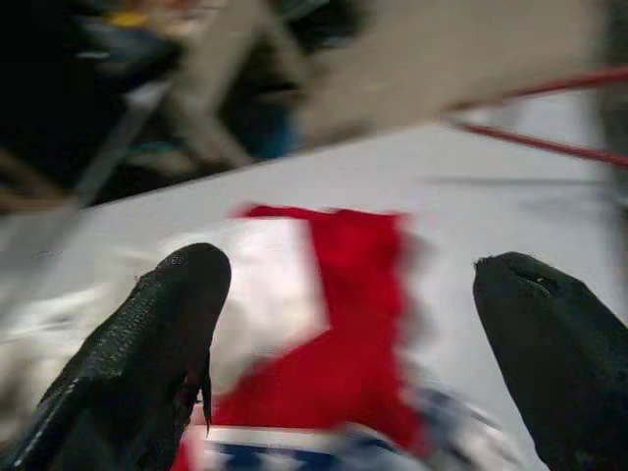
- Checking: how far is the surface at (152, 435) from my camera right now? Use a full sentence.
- Measured from the camera, the surface at (152, 435) is 6.4 cm away.
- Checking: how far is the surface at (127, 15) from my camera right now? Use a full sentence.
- Measured from the camera, the surface at (127, 15) is 87.2 cm away.
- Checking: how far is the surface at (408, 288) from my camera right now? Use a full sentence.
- Measured from the camera, the surface at (408, 288) is 29.4 cm away.
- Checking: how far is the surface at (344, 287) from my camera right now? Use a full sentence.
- Measured from the camera, the surface at (344, 287) is 26.5 cm away.
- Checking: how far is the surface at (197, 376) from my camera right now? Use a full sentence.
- Measured from the camera, the surface at (197, 376) is 8.1 cm away.
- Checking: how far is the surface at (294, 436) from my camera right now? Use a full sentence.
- Measured from the camera, the surface at (294, 436) is 18.1 cm away.
